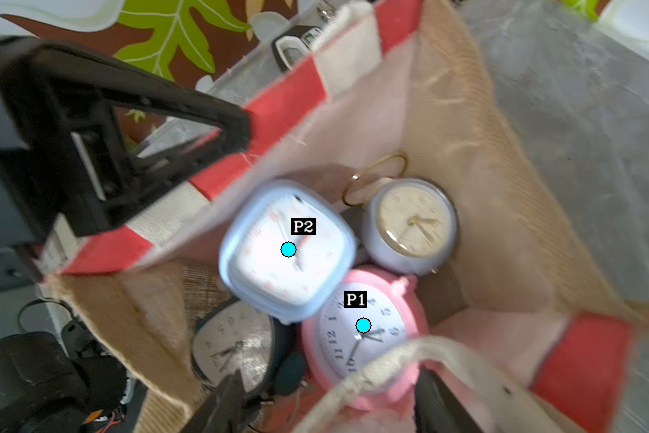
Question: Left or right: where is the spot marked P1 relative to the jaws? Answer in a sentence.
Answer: In this image, the spot marked P1 sits on the gripper's right.

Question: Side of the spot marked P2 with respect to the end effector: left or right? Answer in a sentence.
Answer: The side of the gripper that the spot marked P2 is on is the left.

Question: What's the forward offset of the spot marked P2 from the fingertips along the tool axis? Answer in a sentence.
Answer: Counting only the direction the gripper points, the spot marked P2 is ahead of the jaw tips by 12.4cm.

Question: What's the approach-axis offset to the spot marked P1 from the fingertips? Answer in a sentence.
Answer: The forward offset of the spot marked P1 from the gripper's fingertips along the gripper's axis is 12.6cm.

